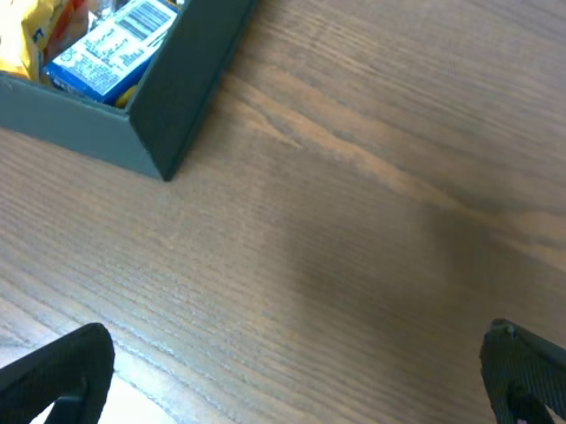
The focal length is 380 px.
The spot at pixel (182, 252) appears at a camera distance of 23.3 cm.
The camera is separated from the spot at pixel (430, 299) by 23.5 cm.
The spot at pixel (389, 105) sits 27.6 cm from the camera.
